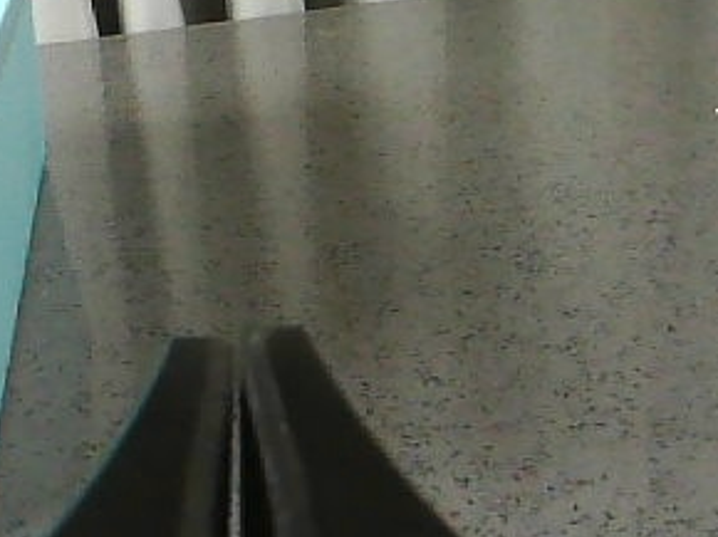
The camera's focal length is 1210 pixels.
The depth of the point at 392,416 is 0.359 meters.
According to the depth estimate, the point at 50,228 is 0.494 meters from the camera.
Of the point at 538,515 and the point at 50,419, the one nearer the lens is the point at 538,515.
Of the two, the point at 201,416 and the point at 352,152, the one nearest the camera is the point at 201,416.
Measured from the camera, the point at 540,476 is 0.331 meters away.
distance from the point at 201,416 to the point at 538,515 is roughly 0.231 meters
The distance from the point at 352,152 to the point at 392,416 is 0.208 meters.
